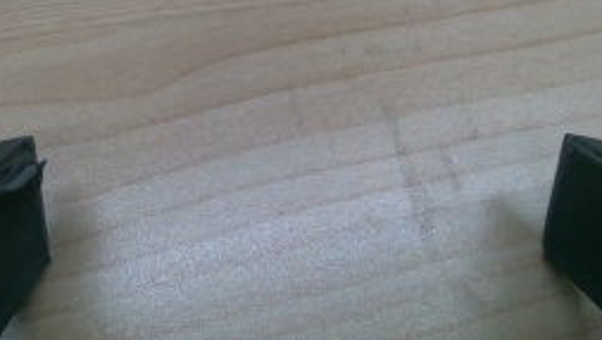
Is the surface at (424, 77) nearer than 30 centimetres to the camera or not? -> yep
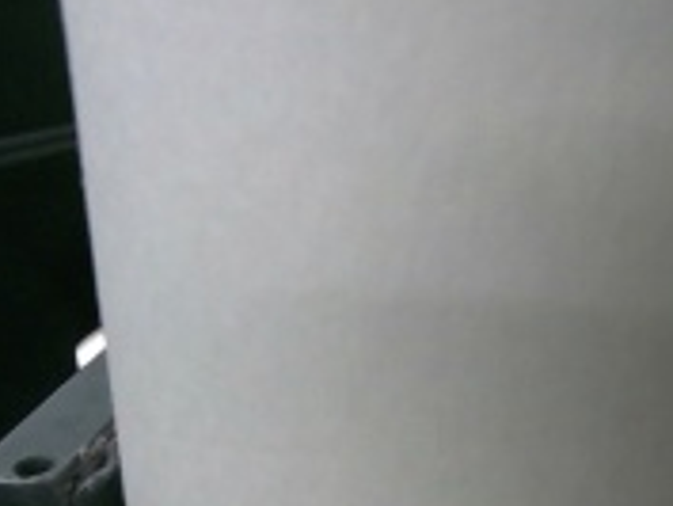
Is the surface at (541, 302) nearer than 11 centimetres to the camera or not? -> yep
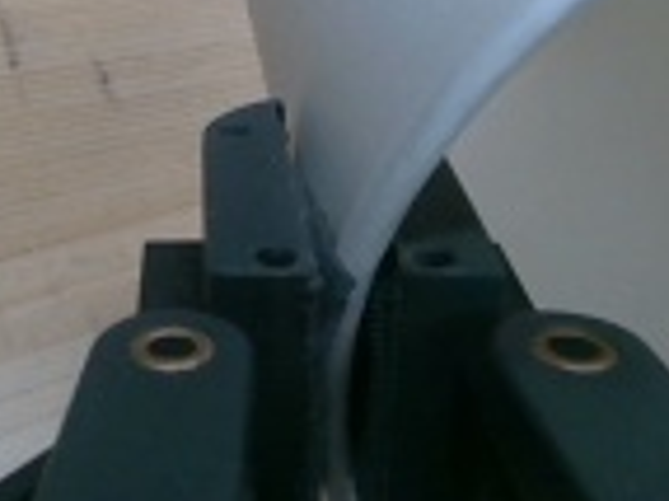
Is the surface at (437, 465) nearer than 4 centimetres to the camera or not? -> nope
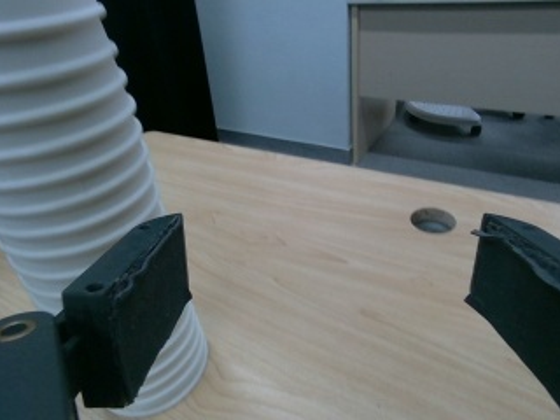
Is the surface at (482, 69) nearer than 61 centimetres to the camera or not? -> nope
